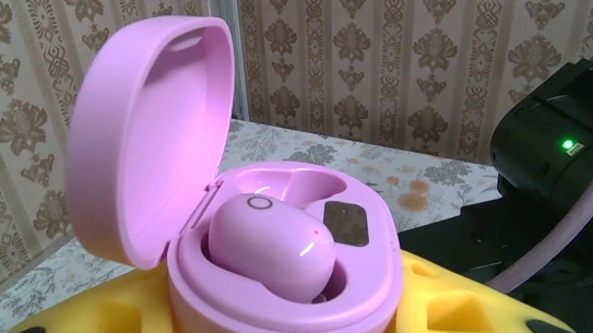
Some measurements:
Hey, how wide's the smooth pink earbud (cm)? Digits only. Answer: 1.4
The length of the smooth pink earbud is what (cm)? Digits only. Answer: 2.3
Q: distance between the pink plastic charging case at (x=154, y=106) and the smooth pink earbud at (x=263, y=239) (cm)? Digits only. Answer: 3.4
